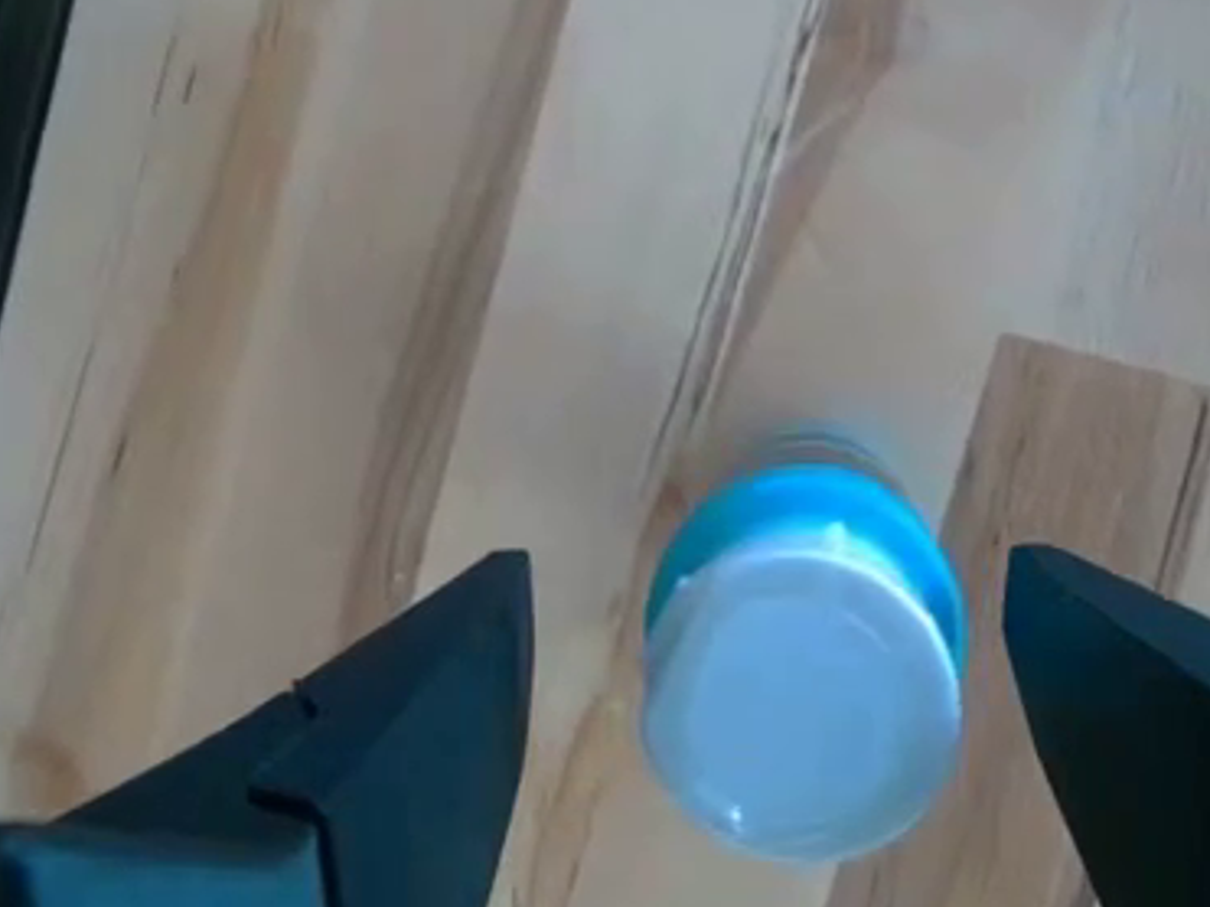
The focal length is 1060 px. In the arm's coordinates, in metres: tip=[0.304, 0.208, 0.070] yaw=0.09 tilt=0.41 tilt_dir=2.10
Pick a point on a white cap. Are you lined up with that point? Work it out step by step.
White cap: pixel (807, 683)
Going straight down, the gripper lands at: (791, 582)
Offset right in the picture ≈ 0.004 m
Offset up in the picture ≈ -0.004 m
Picture right, in the arm's axes = (cos(yaw), sin(yaw)) = (cos(0.09), sin(0.09)) = (0.996, 0.090)
Picture up, in the arm's axes = (-sin(yaw), cos(yaw)) = (-0.090, 0.996)
Move = offset right × picture right + offset up × picture up = 0.004 × (0.996, 0.090) + (-0.004) × (-0.090, 0.996) = (0.004, -0.004) m
New position = tip + move = (0.304, 0.208) + (0.004, -0.004) = (0.308, 0.204) m
Length of the move = √(0.004² + (-0.004)²) = 0.006 m
Lined up (within 0.02 m)? 0.006 < 0.02, so yes
